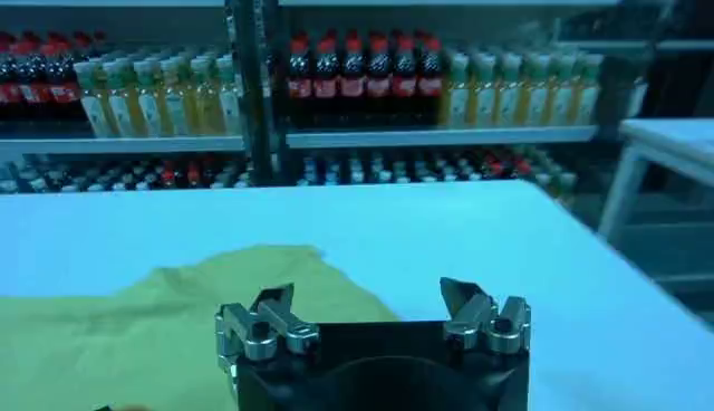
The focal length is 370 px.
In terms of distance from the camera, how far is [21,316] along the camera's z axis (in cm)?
29.2

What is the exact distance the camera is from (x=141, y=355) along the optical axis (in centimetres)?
26.1

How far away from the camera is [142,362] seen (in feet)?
0.843
